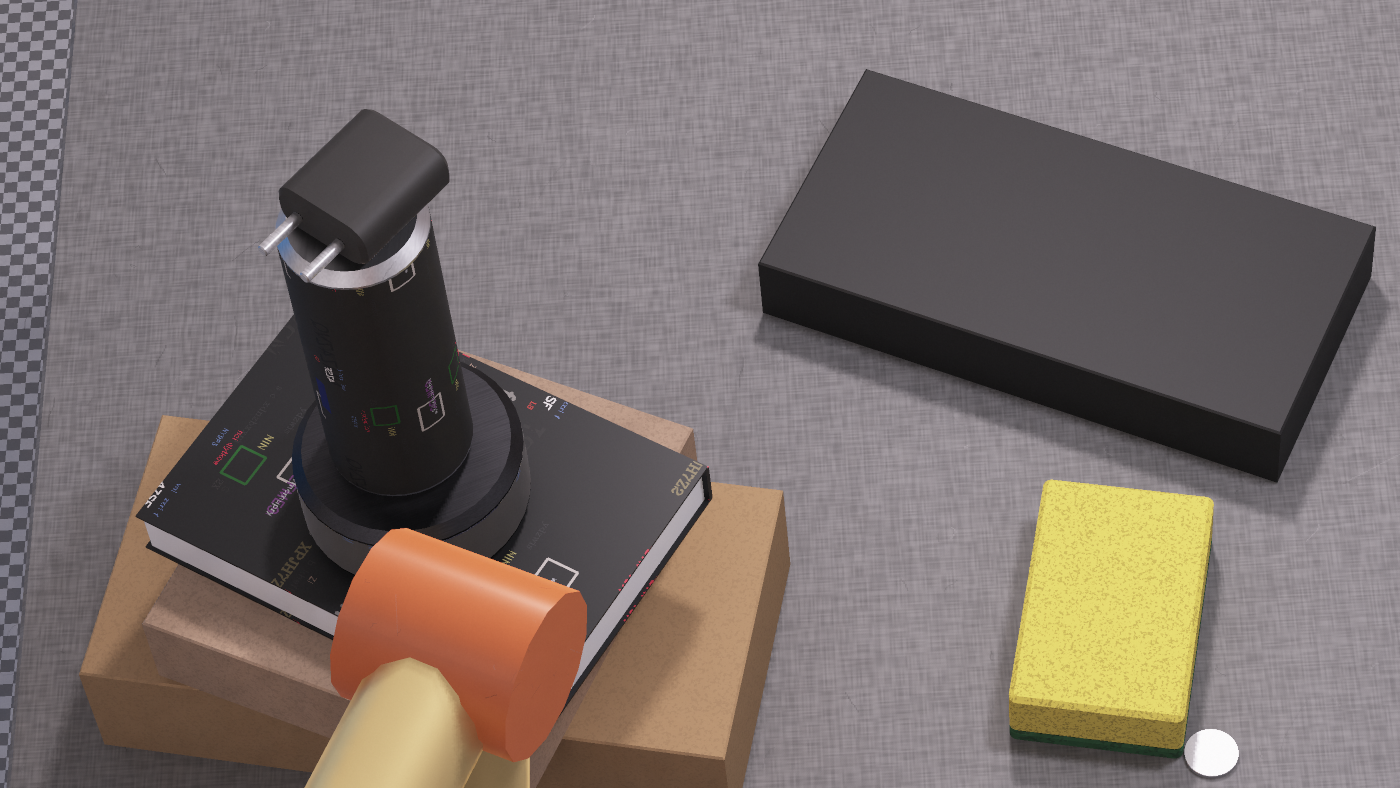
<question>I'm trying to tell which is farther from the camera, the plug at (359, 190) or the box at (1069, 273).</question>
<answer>The box</answer>
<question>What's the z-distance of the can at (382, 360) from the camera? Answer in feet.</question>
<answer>Roughly 4.8 feet</answer>
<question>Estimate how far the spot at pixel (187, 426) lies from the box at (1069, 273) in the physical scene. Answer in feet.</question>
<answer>Roughly 1.2 feet</answer>
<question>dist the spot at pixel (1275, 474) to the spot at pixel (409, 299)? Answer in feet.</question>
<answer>Roughly 1.3 feet</answer>
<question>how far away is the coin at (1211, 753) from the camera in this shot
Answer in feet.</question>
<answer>Roughly 5.3 feet</answer>
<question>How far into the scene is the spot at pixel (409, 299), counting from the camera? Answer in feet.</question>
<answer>Roughly 4.7 feet</answer>
